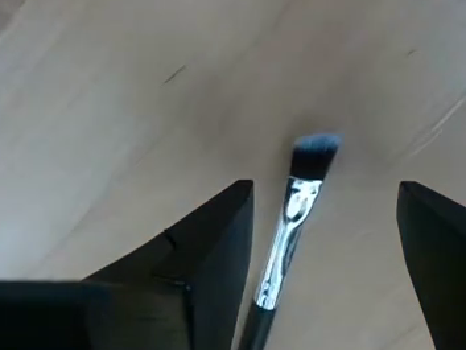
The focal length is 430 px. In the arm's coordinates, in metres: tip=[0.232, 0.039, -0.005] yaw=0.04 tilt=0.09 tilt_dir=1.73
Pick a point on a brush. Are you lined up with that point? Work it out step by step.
Brush: pixel (314, 147)
Spot straight below the gripper: (323, 192)
Gap right in the image ≈ -0.003 m
Gap up in the image ≈ 0.012 m
Image right, in the arm's axes = (cos(yaw), sin(yaw)) = (cos(0.04), sin(0.04)) = (0.999, 0.040)
Image up, in the arm's axes = (-sin(yaw), cos(yaw)) = (-0.040, 0.999)
Move = gap right × image right + gap up × image up = -0.003 × (0.999, 0.040) + 0.012 × (-0.040, 0.999) = (-0.003, 0.012) m
New position = tip + move = (0.232, 0.039) + (-0.003, 0.012) = (0.229, 0.051) m
Distance to move = √((-0.003)² + 0.012²) = 0.012 m
Lined up (within 0.02 m)? 0.012 < 0.02, so yes
